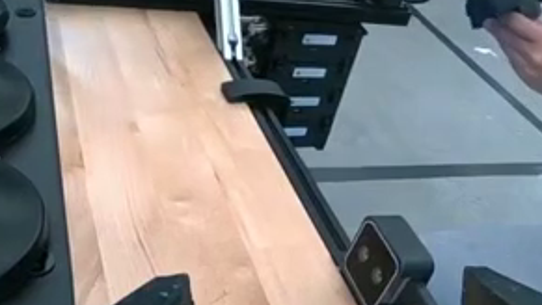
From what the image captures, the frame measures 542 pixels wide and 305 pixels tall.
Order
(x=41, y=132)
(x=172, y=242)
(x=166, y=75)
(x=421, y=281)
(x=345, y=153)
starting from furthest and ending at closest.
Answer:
(x=345, y=153) > (x=166, y=75) > (x=172, y=242) > (x=421, y=281) > (x=41, y=132)

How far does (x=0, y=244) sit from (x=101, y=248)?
0.215m

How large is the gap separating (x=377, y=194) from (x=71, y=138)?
5.450 feet

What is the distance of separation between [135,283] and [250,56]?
435mm

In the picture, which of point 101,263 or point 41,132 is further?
point 101,263

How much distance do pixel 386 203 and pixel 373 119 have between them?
527 millimetres

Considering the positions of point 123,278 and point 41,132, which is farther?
point 123,278

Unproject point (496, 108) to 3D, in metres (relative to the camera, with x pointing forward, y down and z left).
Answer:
(2.777, -0.198, -1.035)

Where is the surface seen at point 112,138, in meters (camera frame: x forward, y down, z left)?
(0.468, -0.010, 0.122)

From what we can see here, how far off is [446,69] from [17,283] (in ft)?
9.939

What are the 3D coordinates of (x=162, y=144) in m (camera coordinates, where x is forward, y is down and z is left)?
(0.475, -0.006, 0.085)

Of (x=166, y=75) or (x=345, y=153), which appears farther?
(x=345, y=153)

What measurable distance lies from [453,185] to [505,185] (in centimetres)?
23.3

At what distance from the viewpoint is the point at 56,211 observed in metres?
0.195

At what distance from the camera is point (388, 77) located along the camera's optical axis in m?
2.787

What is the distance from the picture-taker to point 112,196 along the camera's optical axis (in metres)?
0.414

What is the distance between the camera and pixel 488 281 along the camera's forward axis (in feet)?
0.313

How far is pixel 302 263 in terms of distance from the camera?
398mm

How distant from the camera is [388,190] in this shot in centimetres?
206.5

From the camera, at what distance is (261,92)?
0.558m

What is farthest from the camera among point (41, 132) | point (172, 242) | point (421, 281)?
point (172, 242)

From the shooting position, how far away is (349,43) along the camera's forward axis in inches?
30.73

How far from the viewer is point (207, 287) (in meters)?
0.364
